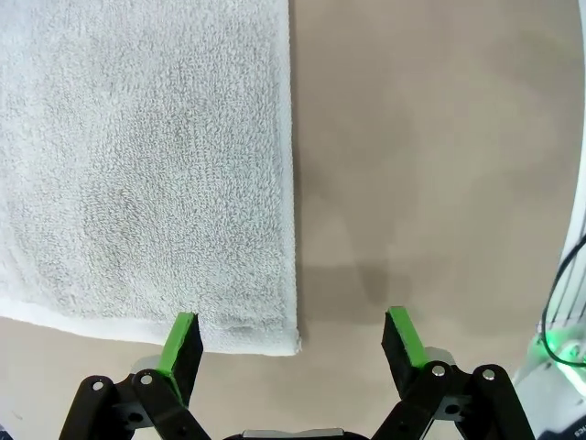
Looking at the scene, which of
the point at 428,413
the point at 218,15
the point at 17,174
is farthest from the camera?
the point at 17,174

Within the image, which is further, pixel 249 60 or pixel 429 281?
pixel 429 281

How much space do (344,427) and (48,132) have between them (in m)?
0.248

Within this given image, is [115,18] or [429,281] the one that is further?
[429,281]

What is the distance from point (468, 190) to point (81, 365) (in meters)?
0.262

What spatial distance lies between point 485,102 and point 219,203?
0.123 metres

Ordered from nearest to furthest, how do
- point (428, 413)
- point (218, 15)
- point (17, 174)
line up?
point (428, 413)
point (218, 15)
point (17, 174)

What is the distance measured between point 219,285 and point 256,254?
1.02 inches

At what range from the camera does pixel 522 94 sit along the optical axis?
0.113 meters

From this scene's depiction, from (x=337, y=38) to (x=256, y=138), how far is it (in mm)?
51

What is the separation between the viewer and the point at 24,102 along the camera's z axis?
0.125 m

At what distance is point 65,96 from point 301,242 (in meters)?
0.133

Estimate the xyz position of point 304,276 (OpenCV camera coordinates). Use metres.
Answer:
(0.006, 0.023, 0.150)

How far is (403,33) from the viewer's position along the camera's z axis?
11.0 centimetres

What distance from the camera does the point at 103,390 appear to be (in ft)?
0.269

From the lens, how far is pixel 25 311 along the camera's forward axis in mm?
176

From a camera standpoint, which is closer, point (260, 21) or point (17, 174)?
point (260, 21)

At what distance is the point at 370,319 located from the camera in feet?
0.516

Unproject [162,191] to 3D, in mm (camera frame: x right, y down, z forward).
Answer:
(-57, -15, 139)

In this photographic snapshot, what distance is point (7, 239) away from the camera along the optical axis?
6.10 inches

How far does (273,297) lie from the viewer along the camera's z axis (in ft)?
0.511

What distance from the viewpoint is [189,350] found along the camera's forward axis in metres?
0.118

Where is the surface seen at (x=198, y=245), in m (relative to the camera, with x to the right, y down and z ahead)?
(-0.042, 0.009, 0.148)
